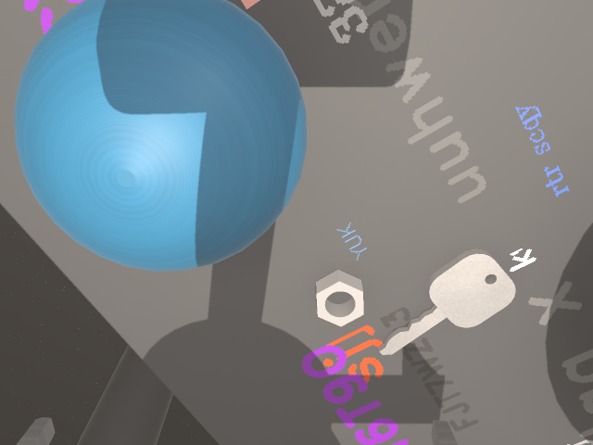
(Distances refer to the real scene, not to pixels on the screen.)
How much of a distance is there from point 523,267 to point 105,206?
0.143 meters

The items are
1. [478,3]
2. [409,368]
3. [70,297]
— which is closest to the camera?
[478,3]

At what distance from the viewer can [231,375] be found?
8.10 inches

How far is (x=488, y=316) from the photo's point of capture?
188mm

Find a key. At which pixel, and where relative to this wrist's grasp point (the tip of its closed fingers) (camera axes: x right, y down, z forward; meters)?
(459,297), offset (0.073, -0.032, 0.035)

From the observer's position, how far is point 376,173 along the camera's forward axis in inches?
6.72

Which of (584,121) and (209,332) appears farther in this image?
(209,332)

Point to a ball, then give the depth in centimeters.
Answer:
(160, 130), 9.8 centimeters

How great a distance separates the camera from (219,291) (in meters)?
0.190

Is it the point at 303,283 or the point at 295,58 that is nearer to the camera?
the point at 295,58

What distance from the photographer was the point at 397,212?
0.176 meters

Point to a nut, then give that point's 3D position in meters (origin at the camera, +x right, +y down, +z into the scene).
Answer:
(343, 309), at (0.017, 0.031, 0.188)

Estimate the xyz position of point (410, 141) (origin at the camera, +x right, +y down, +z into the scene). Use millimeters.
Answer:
(36, -26, 166)

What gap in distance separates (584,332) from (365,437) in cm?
9.4

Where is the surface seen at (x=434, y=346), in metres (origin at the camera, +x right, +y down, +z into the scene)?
(0.052, 0.047, 0.198)

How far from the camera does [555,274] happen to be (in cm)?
18.4

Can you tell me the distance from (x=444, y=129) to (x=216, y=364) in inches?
4.77

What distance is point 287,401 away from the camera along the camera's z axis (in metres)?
0.210

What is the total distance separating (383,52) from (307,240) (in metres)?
0.066

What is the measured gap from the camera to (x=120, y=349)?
120.8 cm
